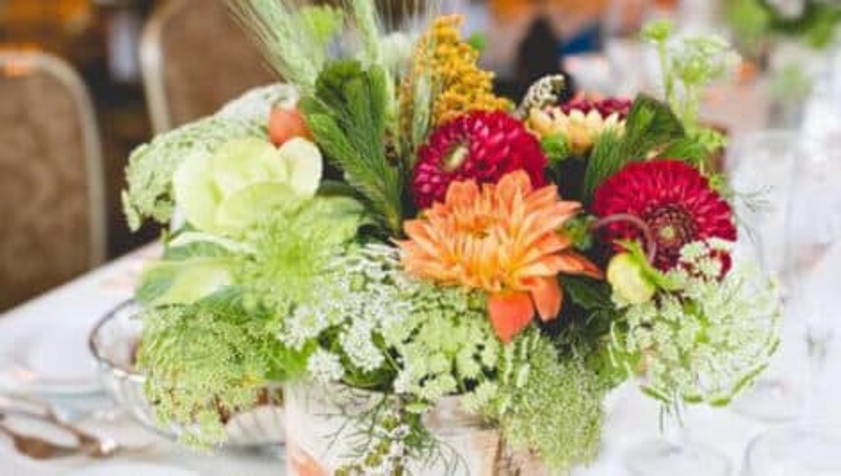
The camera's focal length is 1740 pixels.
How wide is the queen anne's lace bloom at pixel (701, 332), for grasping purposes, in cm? It measures about 9.8 centimetres.
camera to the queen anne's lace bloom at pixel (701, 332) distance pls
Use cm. Estimated at 102.0 centimetres.
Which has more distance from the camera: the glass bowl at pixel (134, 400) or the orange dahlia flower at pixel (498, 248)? The glass bowl is deeper.
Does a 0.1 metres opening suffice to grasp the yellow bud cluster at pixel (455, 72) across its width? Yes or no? yes
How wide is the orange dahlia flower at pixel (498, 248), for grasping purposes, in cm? It's about 11.4 centimetres across.
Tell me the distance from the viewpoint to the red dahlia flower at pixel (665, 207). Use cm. Looks like 101.6 centimetres.
